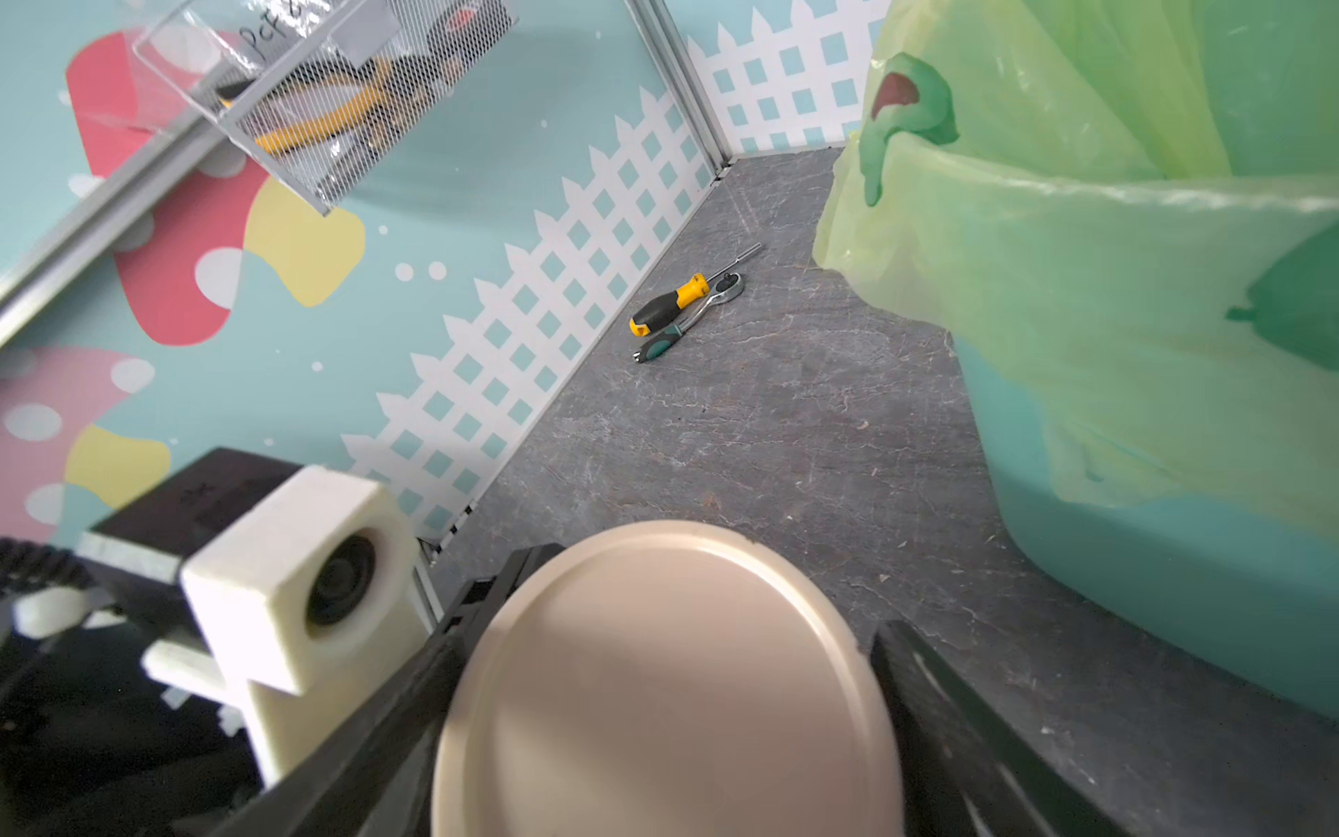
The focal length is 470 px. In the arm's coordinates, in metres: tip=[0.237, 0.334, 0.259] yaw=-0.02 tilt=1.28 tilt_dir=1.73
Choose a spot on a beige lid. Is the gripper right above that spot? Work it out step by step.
Beige lid: at (666, 688)
Spot straight below the gripper: (661, 672)
Offset right in the picture ≈ 0.006 m
Offset up in the picture ≈ -0.006 m
Picture right, in the arm's axes = (cos(yaw), sin(yaw)) = (cos(-0.02), sin(-0.02)) = (1.000, -0.020)
Picture up, in the arm's axes = (-sin(yaw), cos(yaw)) = (0.020, 1.000)
Move = offset right × picture right + offset up × picture up = 0.006 × (1.000, -0.020) + (-0.006) × (0.020, 1.000) = (0.006, -0.006) m
New position = tip + move = (0.237, 0.334) + (0.006, -0.006) = (0.243, 0.328) m
Length of the move = √(0.006² + (-0.006)²) = 0.008 m
Lined up (within 0.02 m)? 0.008 < 0.02, so yes
